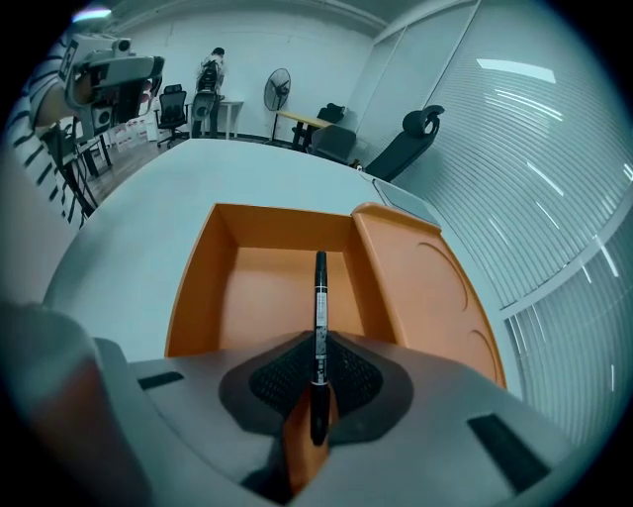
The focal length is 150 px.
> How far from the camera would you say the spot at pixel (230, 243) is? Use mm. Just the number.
143
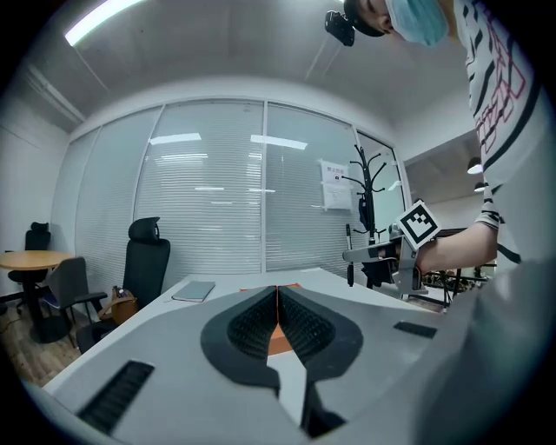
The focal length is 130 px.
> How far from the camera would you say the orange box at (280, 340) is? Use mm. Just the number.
237
